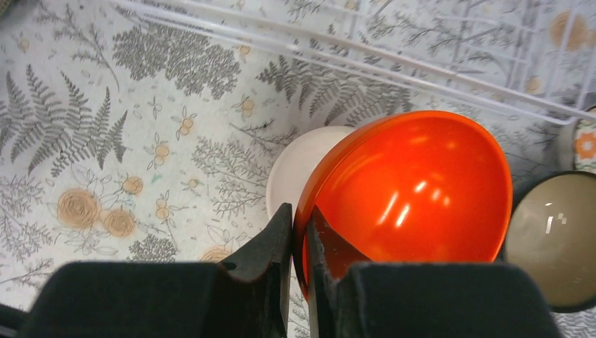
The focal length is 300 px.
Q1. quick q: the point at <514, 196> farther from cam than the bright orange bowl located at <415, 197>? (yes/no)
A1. Yes

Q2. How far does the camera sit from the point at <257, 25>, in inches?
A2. Looking through the camera, the point at <257, 25> is about 11.5 inches away.

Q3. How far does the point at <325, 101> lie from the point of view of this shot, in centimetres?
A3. In camera coordinates, the point at <325, 101> has a depth of 30.2 centimetres.

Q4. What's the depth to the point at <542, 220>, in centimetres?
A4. From where the picture was taken, the point at <542, 220> is about 32.0 centimetres away.

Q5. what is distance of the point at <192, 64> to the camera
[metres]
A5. The point at <192, 64> is at a depth of 0.291 metres.

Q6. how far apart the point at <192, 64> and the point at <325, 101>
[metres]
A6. A string stretched from the point at <192, 64> to the point at <325, 101> would measure 0.134 metres.

